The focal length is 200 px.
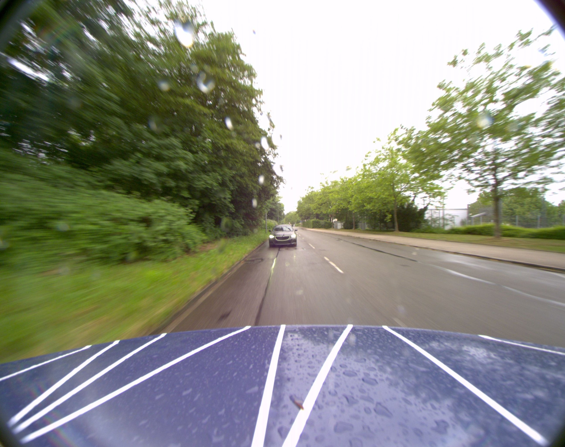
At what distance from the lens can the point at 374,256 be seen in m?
9.82

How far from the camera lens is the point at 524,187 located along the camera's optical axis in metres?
12.5

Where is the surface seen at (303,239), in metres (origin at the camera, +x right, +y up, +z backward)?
(2.05, -1.37, -19.98)

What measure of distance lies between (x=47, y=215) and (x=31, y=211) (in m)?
0.39

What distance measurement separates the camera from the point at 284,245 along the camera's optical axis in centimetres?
1248

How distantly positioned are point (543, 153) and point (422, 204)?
34.3ft

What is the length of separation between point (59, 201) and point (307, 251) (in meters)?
9.66

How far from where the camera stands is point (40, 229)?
14.6 ft

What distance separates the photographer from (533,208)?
114 feet

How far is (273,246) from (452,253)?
9750mm

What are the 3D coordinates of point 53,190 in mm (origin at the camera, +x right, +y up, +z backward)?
(-6693, 1020, -5760)

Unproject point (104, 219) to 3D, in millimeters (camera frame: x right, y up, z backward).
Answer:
(-4626, 163, -5135)

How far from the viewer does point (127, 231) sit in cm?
540

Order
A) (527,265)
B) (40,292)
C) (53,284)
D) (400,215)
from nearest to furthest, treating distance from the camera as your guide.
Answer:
1. (40,292)
2. (53,284)
3. (527,265)
4. (400,215)

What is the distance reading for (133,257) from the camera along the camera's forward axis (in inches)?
220

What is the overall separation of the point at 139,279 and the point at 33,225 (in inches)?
98.7

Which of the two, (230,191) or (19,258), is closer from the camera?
(19,258)

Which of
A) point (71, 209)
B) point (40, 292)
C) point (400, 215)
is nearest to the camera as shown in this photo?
point (40, 292)

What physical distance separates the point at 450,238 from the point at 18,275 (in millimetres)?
22924

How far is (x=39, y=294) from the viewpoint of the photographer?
3.35 metres

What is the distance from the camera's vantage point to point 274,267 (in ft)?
25.0

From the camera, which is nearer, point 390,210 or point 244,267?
point 244,267
